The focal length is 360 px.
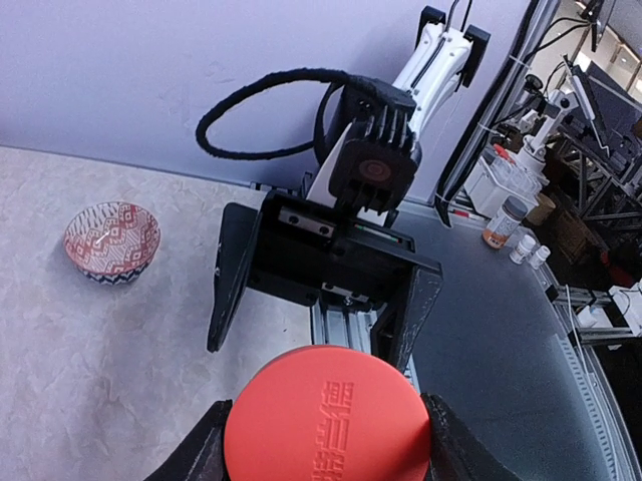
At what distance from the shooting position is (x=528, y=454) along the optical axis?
354 mm

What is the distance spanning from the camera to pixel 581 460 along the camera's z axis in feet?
1.169

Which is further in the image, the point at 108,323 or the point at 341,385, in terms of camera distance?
the point at 108,323

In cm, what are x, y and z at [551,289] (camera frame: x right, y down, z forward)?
(47.1, 9.9, 62.2)

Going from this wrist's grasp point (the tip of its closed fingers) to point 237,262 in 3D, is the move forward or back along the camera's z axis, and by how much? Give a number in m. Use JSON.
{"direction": "forward", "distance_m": 0.085}

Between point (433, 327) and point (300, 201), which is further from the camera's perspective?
point (433, 327)

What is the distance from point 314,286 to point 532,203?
0.708 m

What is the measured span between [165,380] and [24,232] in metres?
0.297

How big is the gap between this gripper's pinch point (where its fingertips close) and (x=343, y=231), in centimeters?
12.5

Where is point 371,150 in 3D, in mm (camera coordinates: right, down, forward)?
(21, -39, 148)

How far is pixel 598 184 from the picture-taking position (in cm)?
286.8

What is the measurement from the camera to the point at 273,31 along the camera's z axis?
1.601ft

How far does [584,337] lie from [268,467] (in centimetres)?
71.3

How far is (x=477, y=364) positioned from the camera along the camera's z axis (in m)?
0.450

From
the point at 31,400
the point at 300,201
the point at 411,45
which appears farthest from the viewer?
the point at 411,45

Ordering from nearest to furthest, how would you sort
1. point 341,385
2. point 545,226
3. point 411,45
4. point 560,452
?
1. point 341,385
2. point 560,452
3. point 411,45
4. point 545,226

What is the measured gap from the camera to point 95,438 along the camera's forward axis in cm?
24.4

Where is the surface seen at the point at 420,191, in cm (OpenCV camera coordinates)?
(20.8, -10.4, 72.8)

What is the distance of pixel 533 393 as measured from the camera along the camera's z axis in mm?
435

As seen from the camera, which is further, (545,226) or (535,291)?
(545,226)

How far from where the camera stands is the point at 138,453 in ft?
0.824

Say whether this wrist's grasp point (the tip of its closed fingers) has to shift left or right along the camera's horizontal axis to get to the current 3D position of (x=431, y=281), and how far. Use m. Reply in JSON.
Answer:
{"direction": "right", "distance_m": 0.062}

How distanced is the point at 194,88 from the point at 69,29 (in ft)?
0.874

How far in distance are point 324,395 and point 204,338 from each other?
1.059 feet

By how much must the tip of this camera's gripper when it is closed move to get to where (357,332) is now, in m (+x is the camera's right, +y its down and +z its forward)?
(0.043, 0.064, 0.342)

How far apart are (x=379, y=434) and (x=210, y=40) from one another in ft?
1.909

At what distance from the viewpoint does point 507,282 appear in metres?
0.620
